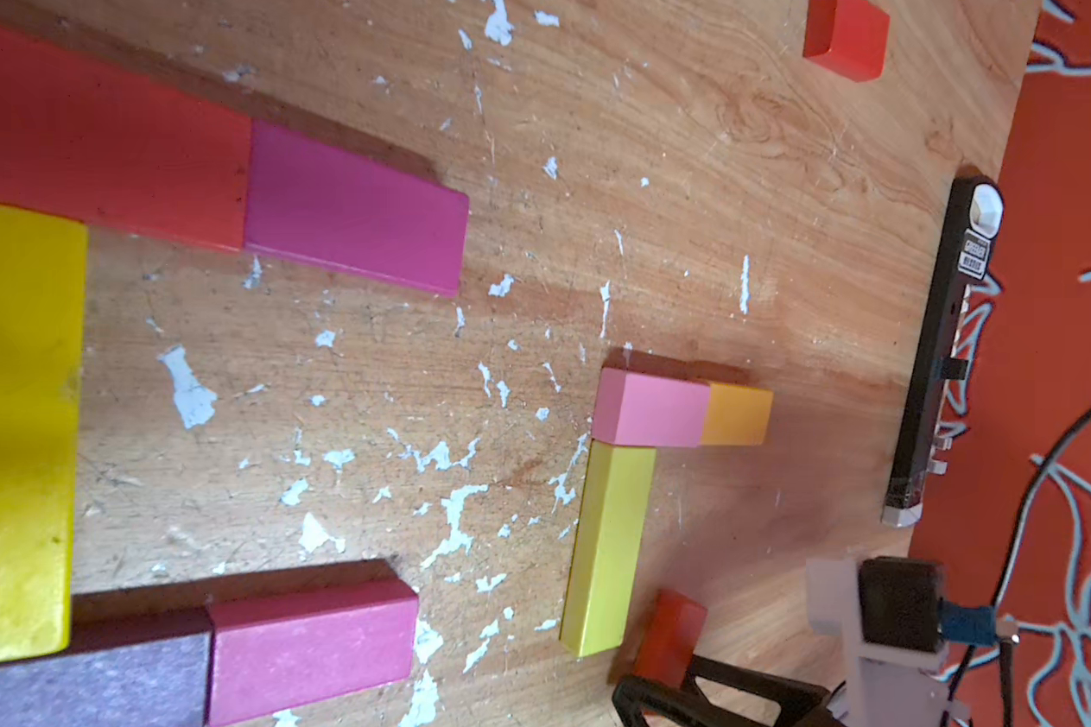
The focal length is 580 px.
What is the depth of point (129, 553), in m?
0.148
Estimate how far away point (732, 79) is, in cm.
26.0
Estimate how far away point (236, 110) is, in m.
0.143
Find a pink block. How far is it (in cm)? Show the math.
Position in the image: (303, 648)
Edge pixels: (212, 666), (413, 638)
Span in pixels = sqrt((413 - 212)^2 + (666 - 638)^2) = 203 px
True span: about 5.8 cm
Distance from the camera = focal length * true span / span in pixels = 580 * 5.8 / 203 = 16.6 cm
